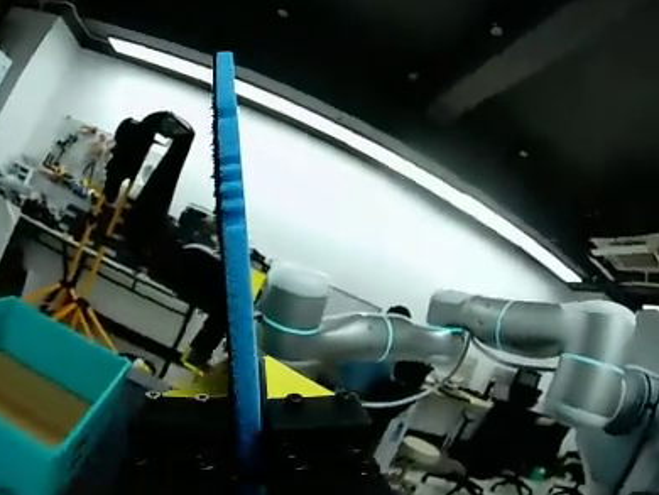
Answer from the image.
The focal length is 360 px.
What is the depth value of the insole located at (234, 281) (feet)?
0.3 feet
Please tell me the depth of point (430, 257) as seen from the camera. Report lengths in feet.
11.9 feet
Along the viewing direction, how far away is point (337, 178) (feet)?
11.0 feet
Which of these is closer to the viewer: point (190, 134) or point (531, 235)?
Point (190, 134)
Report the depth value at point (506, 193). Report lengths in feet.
11.6 feet
